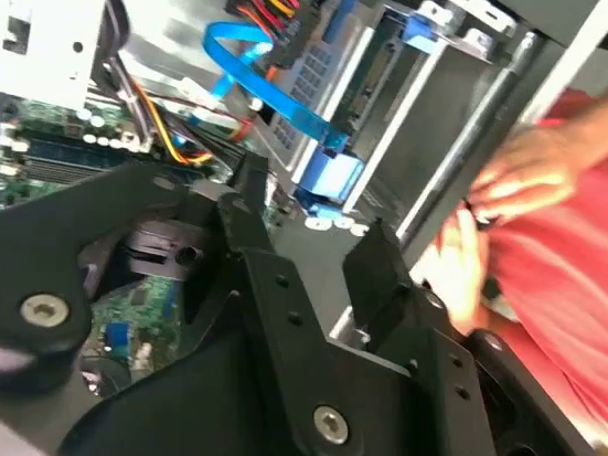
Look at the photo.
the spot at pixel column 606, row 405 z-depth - 68.9cm
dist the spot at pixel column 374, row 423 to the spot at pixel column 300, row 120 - 12.8cm
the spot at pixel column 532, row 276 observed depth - 73.9cm
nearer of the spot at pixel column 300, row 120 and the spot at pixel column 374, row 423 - the spot at pixel column 374, row 423
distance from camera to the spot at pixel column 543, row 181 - 49.7cm
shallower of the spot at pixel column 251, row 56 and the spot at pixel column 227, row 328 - the spot at pixel column 227, row 328
